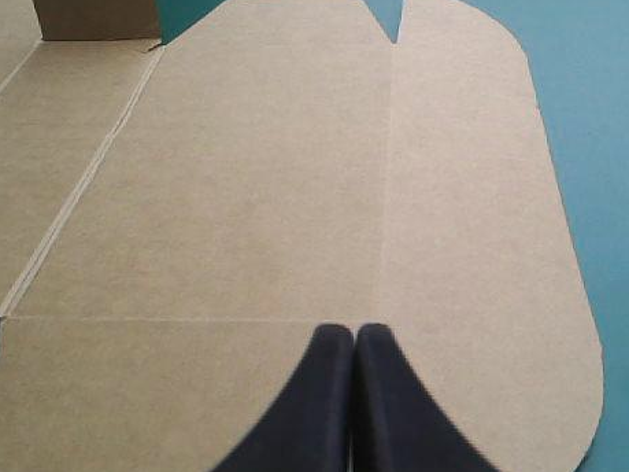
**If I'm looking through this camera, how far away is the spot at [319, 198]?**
31.7cm

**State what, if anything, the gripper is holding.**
The gripper doesn't appear to be holding anything.

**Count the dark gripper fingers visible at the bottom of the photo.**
Two

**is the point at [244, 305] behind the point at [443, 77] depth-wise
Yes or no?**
No

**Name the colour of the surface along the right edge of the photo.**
Teal blue

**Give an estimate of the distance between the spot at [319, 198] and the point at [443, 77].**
12.6cm

